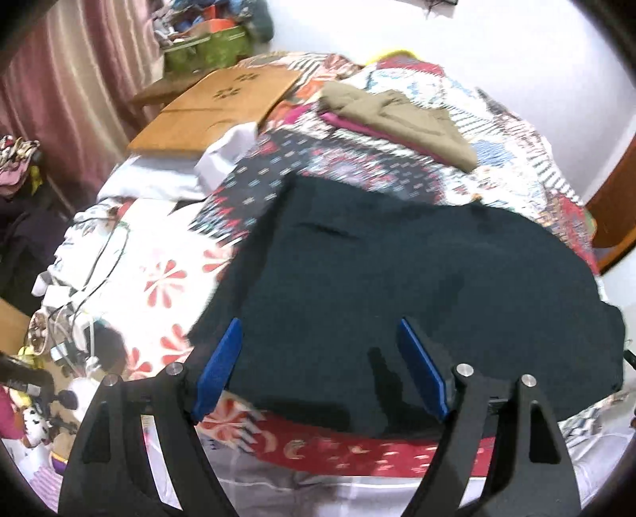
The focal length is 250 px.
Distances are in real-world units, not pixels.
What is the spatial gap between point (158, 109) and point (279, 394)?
1.434 m

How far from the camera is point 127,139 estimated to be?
37.42 inches

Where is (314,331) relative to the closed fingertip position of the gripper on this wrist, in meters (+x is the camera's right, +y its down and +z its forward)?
(-0.002, 0.012, 0.018)

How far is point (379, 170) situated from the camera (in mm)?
271

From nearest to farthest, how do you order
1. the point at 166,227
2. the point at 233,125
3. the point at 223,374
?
the point at 223,374, the point at 166,227, the point at 233,125

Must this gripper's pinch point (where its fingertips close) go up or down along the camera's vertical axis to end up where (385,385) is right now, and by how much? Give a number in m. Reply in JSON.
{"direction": "down", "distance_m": 0.043}

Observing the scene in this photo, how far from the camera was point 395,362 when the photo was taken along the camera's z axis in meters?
0.139

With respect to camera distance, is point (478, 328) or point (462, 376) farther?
point (478, 328)

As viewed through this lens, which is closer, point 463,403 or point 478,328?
point 463,403

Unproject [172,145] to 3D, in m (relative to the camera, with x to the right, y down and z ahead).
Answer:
(-0.317, -0.241, 0.420)

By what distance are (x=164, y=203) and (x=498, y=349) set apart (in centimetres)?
60.1

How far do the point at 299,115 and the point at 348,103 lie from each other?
9.4cm

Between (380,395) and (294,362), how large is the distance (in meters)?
0.056

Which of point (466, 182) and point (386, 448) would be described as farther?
point (466, 182)

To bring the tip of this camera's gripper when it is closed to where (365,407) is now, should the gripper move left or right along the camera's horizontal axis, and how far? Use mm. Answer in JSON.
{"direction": "right", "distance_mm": 27}

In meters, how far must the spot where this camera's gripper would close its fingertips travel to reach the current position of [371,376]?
0.050

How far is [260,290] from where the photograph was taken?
0.518 feet

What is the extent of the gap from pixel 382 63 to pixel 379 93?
0.445m

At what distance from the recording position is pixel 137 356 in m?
0.123

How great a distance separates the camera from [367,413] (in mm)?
120

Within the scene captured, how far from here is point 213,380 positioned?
0.238ft

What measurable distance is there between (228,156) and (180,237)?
0.280 metres

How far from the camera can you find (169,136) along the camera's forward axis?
0.435 m

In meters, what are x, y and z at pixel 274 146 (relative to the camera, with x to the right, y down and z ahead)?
(-0.050, -0.127, 0.256)

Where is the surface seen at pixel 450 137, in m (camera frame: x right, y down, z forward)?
(0.239, -0.218, 0.357)

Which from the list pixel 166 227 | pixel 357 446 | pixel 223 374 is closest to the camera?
pixel 223 374

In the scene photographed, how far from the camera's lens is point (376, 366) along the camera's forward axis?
137mm
